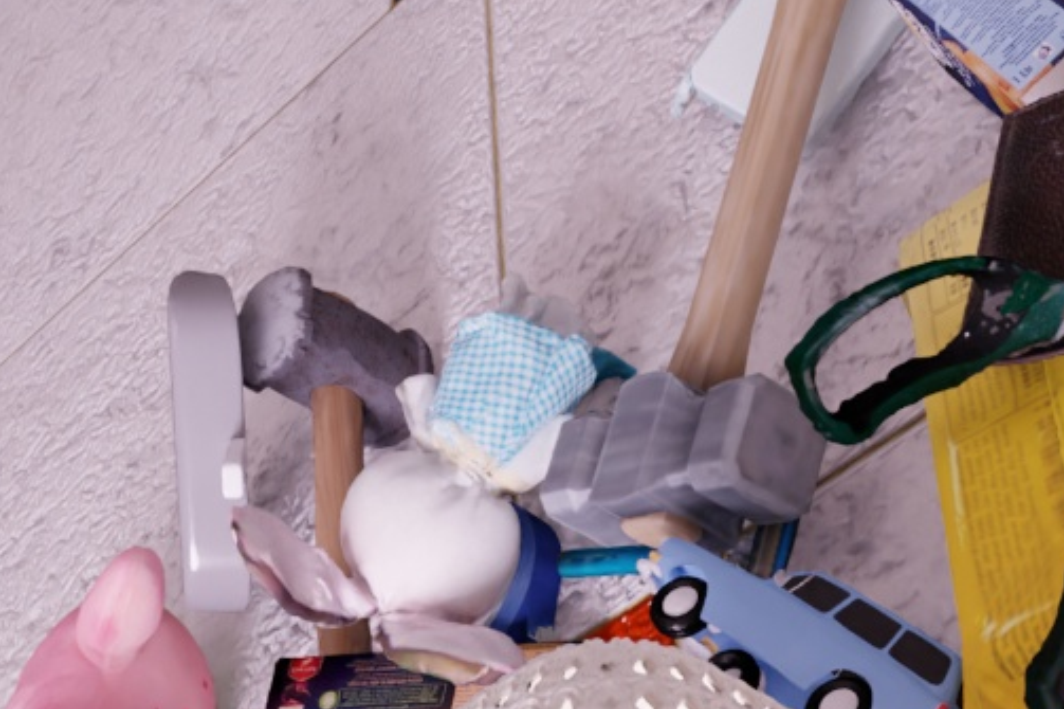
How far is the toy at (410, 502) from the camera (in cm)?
81.5
